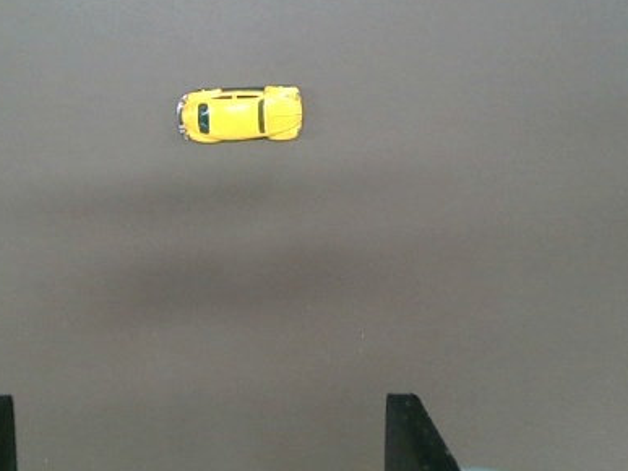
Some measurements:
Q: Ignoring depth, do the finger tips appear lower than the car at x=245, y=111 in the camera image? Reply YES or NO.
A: YES
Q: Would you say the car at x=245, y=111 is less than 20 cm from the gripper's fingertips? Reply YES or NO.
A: NO
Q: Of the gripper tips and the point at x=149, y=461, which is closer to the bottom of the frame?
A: the point at x=149, y=461
